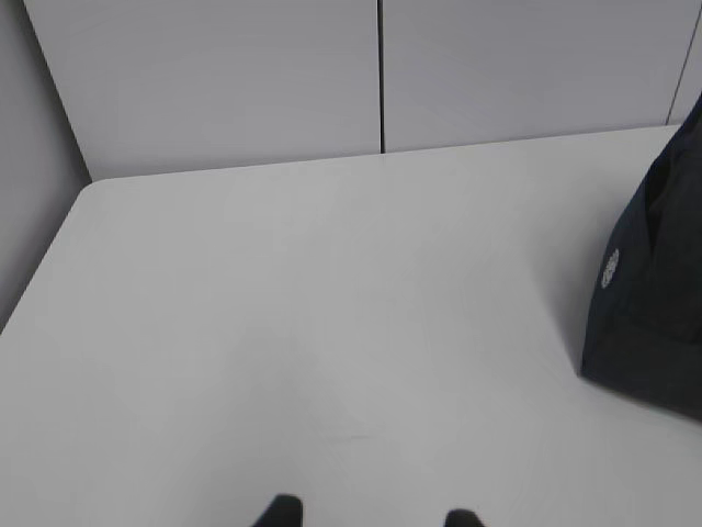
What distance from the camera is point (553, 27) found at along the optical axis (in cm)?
60.7

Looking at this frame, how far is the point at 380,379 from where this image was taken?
416 millimetres

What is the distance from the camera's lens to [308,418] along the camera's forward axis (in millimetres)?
391

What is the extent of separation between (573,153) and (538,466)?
0.411m

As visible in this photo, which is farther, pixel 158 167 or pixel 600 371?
pixel 158 167

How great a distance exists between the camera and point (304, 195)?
60.9 centimetres

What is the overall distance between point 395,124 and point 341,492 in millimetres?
450

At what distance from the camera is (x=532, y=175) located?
2.020ft

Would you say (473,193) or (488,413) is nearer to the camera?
(488,413)

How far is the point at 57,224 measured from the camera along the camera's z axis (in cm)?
64.9

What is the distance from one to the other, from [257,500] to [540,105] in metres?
0.553

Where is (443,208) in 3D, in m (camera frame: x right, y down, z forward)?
(0.100, -0.040, 0.579)

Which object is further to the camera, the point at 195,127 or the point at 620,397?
the point at 195,127

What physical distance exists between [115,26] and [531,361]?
523mm

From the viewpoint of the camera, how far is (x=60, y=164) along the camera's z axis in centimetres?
66.1

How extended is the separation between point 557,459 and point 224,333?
27.2 centimetres

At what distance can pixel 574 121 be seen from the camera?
691 millimetres

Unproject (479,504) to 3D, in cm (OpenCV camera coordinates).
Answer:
(8.0, 16.1, 33.9)

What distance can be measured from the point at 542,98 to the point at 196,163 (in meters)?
0.436

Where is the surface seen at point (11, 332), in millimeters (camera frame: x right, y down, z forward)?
(-300, 76, 481)

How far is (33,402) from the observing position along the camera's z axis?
16.54 inches
